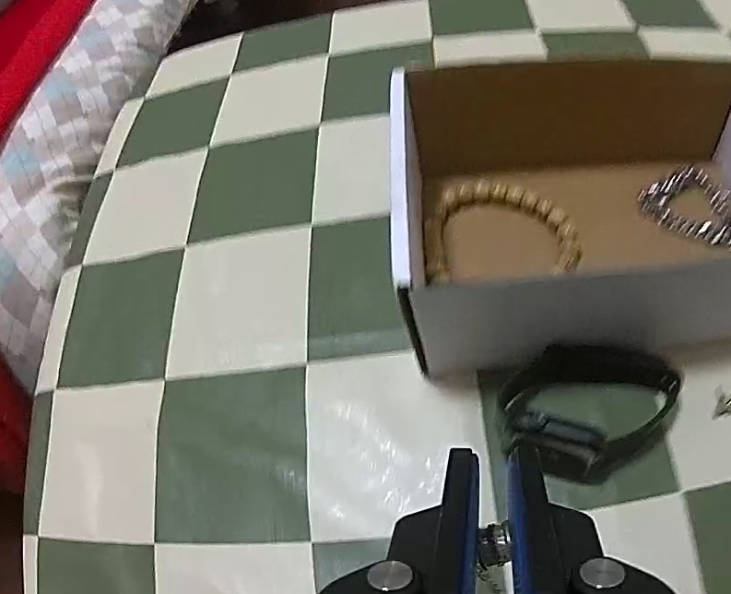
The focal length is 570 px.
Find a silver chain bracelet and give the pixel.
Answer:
(696,211)

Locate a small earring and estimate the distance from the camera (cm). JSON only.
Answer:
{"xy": [724, 398], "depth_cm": 20.2}

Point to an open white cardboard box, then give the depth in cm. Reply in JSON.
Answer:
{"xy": [595, 302], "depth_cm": 18.8}

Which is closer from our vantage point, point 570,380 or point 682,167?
point 570,380

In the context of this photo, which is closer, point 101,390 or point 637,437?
point 637,437

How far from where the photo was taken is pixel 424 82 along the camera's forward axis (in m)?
0.249

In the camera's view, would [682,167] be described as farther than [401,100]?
Yes

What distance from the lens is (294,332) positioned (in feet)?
0.870

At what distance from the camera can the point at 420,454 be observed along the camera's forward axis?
223mm

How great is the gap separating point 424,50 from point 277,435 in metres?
0.272

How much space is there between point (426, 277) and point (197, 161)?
18.1cm

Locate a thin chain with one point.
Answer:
(496, 545)

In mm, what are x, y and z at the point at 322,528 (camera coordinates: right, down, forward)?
(-20, 92, 215)

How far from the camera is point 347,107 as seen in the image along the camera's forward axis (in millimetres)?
345

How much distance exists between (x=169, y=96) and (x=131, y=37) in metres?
0.170

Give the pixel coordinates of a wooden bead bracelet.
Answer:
(502, 223)

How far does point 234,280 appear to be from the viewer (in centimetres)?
28.9

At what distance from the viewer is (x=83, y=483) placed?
0.807ft

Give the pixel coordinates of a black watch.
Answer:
(590, 414)

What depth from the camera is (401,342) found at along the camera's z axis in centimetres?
25.1

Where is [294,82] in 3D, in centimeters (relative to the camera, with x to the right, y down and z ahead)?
(-5.4, -14.7, 37.2)

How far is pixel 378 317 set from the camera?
26.1 centimetres

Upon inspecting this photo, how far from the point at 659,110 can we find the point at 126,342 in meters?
0.301
